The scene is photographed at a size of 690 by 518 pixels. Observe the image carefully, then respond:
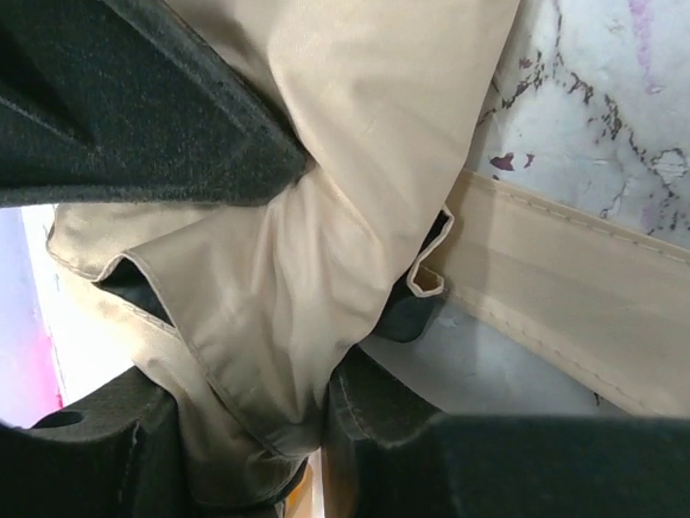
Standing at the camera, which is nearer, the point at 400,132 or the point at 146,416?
the point at 146,416

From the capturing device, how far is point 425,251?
0.111 m

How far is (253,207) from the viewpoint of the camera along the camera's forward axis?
0.094m

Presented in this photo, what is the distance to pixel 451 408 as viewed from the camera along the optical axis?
0.418ft

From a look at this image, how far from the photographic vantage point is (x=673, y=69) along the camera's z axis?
8.1 cm

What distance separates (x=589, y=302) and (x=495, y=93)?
0.043 m

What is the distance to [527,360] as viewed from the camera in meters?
0.110

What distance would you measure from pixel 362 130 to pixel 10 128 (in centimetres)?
6.0

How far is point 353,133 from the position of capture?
9.4 cm

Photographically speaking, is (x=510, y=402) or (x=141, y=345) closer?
(x=141, y=345)

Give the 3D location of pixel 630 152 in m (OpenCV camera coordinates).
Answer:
(0.046, -0.017, 0.088)

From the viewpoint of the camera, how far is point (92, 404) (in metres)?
0.076

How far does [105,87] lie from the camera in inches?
3.11

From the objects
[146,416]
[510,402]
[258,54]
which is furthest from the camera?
[510,402]

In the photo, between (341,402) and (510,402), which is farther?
(510,402)

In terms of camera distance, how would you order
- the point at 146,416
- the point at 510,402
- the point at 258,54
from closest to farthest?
the point at 146,416
the point at 258,54
the point at 510,402

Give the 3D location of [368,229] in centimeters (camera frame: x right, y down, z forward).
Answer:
(0.4, -0.6, 9.9)

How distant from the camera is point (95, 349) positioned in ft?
1.265

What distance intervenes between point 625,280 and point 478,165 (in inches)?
1.36

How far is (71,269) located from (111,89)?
0.033 m

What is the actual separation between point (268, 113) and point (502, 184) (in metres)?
0.048

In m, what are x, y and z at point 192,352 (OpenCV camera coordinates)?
(-0.026, 0.016, 0.086)

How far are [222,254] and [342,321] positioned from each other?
2.8 cm
